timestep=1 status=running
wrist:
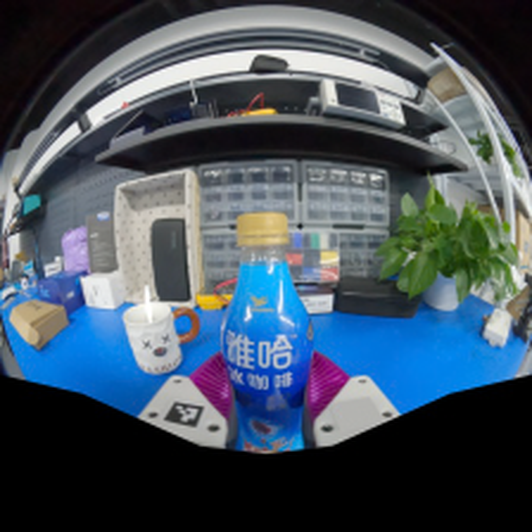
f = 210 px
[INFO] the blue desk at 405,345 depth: 11.7 inches
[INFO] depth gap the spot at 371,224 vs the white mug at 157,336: 12.1 inches
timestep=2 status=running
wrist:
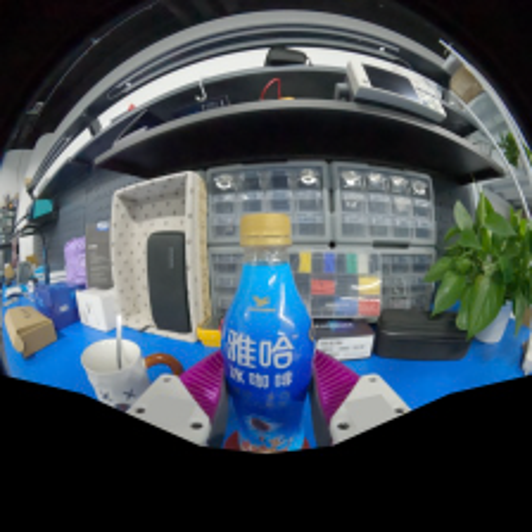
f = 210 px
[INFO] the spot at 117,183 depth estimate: 26.5 inches
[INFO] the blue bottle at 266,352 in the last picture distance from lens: 3.6 inches
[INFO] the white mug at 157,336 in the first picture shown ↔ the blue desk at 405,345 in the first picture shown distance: 16.1 inches
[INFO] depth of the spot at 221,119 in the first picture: 14.4 inches
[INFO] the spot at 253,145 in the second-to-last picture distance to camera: 21.5 inches
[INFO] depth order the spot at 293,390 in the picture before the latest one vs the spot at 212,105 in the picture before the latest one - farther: the spot at 212,105 in the picture before the latest one
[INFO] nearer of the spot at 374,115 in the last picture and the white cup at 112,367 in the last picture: the white cup at 112,367 in the last picture
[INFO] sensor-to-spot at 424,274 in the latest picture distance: 15.7 inches
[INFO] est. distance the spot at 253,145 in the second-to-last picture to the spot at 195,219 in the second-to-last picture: 11.0 inches
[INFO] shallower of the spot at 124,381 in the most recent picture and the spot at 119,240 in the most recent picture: the spot at 124,381 in the most recent picture
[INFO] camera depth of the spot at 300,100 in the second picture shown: 10.5 inches
